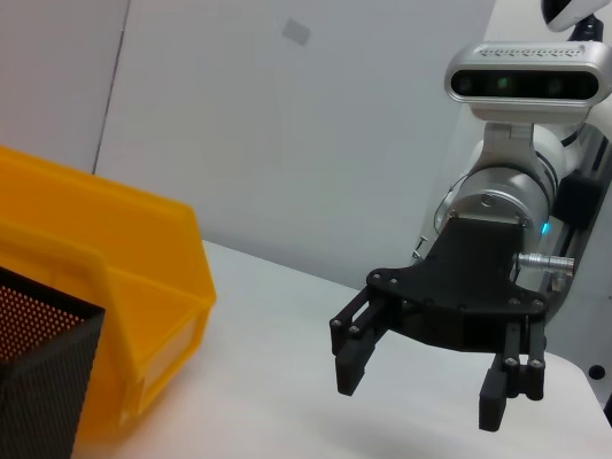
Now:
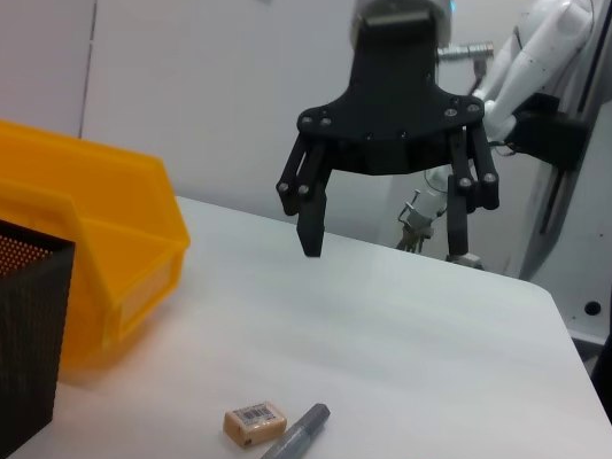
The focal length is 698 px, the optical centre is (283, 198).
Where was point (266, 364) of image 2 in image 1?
[294, 444]
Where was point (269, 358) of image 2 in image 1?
[296, 437]
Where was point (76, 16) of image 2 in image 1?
[102, 44]
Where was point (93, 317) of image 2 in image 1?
[113, 388]
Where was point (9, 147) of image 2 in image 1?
[29, 183]
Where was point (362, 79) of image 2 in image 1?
moved
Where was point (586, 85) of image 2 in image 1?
[602, 144]
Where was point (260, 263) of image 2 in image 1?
[280, 319]
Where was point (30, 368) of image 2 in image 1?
[43, 453]
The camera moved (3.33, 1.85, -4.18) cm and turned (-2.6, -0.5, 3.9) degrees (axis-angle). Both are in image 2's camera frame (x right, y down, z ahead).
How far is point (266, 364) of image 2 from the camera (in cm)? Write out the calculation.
Match in image 1: (294, 444)
Lens distortion: small
With the camera's turn undone = (294, 444) rotated by (2.6, 0.5, -3.9) degrees = (315, 408)
Shift in x = 315 - 266 = 49 px
Pixels from centre = 315 - 283 = 32 px
Depth = (focal length × move right - pixels from centre × move ahead) / shift = (698 × 3.33 - 32 × (-4.18)) / 49 = (2324.34 - (-133.76)) / 49 = 2458.1 / 49 = 50.2 cm
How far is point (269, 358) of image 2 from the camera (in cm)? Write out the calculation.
Match in image 1: (296, 437)
Lens distortion: small
With the camera's turn undone = (296, 437) rotated by (2.6, 0.5, -3.9) degrees = (317, 401)
Shift in x = 317 - 269 = 48 px
Pixels from centre = 317 - 283 = 34 px
Depth = (focal length × move right - pixels from centre × move ahead) / shift = (698 × 3.33 - 34 × (-4.18)) / 48 = (2324.34 - (-142.12)) / 48 = 2466.46 / 48 = 51.4 cm
